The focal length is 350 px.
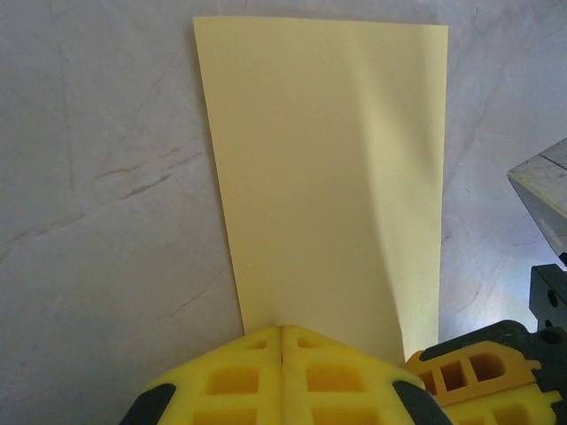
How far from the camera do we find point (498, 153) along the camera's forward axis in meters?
0.17

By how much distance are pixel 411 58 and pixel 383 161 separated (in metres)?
0.03

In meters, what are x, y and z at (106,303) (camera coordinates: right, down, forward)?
(-0.032, 0.017, 0.065)

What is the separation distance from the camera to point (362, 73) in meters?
0.10

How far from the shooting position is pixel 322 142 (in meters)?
0.09

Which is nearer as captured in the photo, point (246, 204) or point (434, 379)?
point (246, 204)

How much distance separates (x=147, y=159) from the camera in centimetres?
6.5

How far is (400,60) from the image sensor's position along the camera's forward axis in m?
0.11

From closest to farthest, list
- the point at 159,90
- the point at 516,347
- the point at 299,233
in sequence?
the point at 159,90 → the point at 299,233 → the point at 516,347

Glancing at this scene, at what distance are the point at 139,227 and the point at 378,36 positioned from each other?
8.4cm

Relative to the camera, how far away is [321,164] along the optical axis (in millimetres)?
94

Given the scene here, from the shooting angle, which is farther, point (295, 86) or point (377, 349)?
point (377, 349)

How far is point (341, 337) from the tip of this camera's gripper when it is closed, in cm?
2.8

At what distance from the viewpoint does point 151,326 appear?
7.1cm

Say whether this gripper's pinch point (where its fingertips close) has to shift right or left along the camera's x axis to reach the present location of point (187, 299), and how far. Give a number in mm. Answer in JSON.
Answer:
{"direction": "left", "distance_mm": 21}

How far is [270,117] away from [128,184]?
0.04 m

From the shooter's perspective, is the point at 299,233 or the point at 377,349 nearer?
the point at 299,233

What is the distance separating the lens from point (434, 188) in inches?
5.25

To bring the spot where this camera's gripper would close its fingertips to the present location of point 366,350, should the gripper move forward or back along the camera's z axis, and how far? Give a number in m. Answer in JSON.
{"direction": "forward", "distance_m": 0.030}

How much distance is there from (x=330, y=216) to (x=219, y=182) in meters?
0.04

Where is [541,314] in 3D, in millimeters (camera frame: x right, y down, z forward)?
(106, 41, 139)

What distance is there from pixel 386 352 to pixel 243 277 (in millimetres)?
79

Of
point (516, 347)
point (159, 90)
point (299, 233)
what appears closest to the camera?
point (159, 90)

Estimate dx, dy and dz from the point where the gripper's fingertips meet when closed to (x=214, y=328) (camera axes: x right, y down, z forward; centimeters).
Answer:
(-1.6, -0.8, -1.1)

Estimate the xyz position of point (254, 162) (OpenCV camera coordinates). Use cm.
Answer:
(-0.5, -1.2, 8.0)

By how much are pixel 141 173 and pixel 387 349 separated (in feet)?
0.37

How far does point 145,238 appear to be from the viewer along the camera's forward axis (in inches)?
2.67
